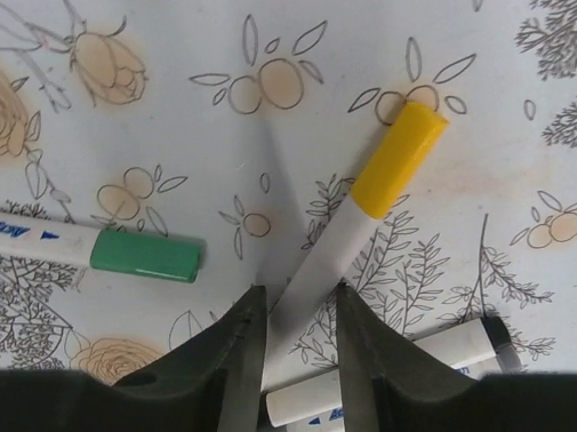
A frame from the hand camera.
**Question:** The spot at pixel [307, 286] and the spot at pixel [5, 120]: distance, in centimetres? Tell me briefly.
**Answer:** About 9.8 cm.

**Question:** Is the spot at pixel [255, 56] less than 9 cm out from the lens? Return a boolean.
**Answer:** false

**Question:** Quick one: depth of the spot at pixel [307, 286], in centimetres? Answer in a sentence.
**Answer:** It's roughly 14.2 cm from the lens.

**Question:** quick q: the spot at pixel [69, 138] under 8 cm from the cam? Return a boolean.
**Answer:** false

**Question:** How far off is the spot at pixel [69, 138] from the spot at pixel [255, 56], in centimetres? Tell me briefly.
**Answer:** About 5.7 cm, straight-line.

**Question:** depth from camera for the spot at pixel [357, 122]
(Unit: centimetres) Tell me briefly.
**Answer:** Maybe 12.0 cm.

